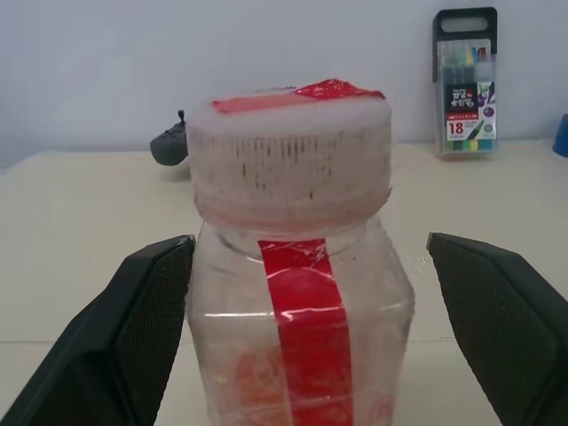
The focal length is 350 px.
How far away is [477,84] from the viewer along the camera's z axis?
45.5cm

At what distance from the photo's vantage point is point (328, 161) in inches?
2.57

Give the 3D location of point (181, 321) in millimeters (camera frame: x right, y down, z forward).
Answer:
(-26, 26, 86)

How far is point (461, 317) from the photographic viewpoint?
83mm

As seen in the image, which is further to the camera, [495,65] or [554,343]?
[495,65]

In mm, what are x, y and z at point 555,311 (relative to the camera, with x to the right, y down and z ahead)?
(47, 17, 60)

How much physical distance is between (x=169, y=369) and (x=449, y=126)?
1.561 ft

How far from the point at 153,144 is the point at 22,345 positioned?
26.4 centimetres

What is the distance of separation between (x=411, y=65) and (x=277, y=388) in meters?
0.526

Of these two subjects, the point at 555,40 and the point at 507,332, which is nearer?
the point at 507,332

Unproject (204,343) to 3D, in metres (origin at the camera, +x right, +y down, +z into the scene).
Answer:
(-0.019, 0.030, 0.082)

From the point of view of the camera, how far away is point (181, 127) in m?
0.455

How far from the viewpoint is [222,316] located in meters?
0.078

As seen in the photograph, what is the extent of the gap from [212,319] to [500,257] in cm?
6.4

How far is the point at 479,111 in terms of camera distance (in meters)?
0.454

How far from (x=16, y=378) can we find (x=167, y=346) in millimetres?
190

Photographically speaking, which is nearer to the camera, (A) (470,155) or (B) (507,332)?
(B) (507,332)

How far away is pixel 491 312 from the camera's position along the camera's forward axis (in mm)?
72

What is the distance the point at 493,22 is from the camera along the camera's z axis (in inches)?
18.05

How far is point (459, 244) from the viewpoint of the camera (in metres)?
0.087
